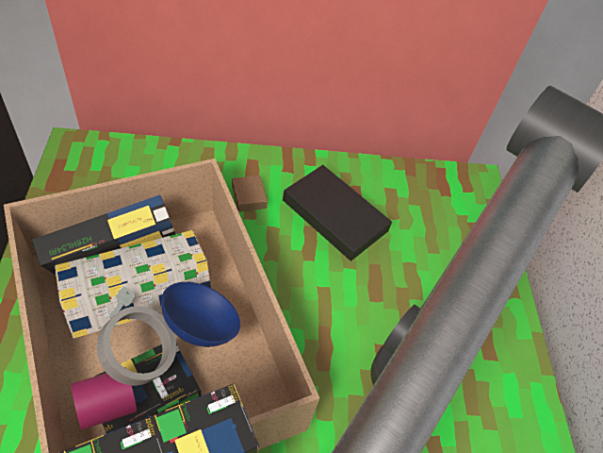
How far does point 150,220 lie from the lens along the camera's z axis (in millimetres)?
796

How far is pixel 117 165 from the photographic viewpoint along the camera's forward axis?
1000 millimetres

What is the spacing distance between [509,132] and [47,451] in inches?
80.12

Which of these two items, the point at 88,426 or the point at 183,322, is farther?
the point at 183,322

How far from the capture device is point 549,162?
0.495 m

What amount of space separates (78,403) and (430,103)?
2.803 ft

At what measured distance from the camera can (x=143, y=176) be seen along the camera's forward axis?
837 millimetres

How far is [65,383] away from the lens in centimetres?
75.9

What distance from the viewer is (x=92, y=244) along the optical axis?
2.552ft

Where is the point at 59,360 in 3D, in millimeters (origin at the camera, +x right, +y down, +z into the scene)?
(-330, 182, 778)

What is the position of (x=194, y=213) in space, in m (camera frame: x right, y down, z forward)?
(-0.178, -0.021, 0.949)

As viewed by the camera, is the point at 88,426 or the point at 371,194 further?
the point at 371,194

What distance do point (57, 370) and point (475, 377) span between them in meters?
0.588

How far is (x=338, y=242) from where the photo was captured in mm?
928

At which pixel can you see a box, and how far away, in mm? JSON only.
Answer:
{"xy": [130, 271], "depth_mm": 775}

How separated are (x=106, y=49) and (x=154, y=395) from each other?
26.17 inches

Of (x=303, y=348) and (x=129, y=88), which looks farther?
(x=129, y=88)

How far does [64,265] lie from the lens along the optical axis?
786 mm
